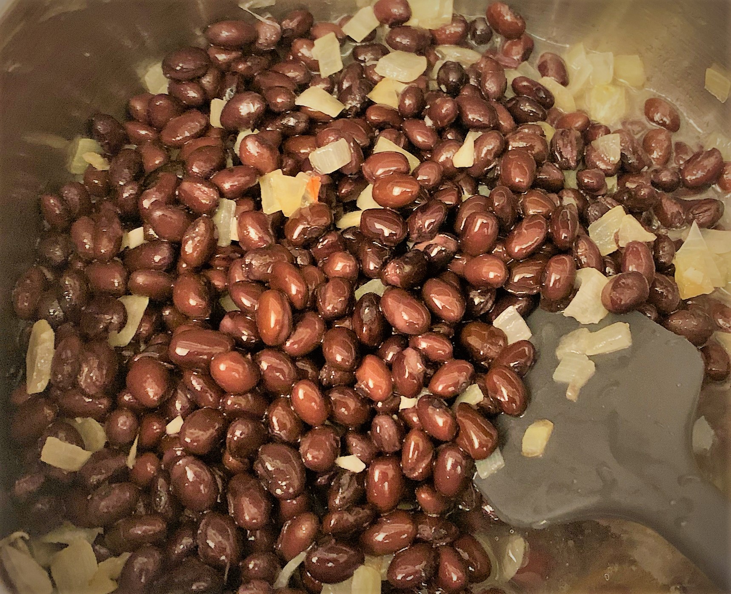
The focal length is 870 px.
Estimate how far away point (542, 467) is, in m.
0.185
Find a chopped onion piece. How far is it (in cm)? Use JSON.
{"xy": [39, 357], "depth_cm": 19.9}
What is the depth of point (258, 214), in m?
0.207
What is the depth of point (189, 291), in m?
0.199
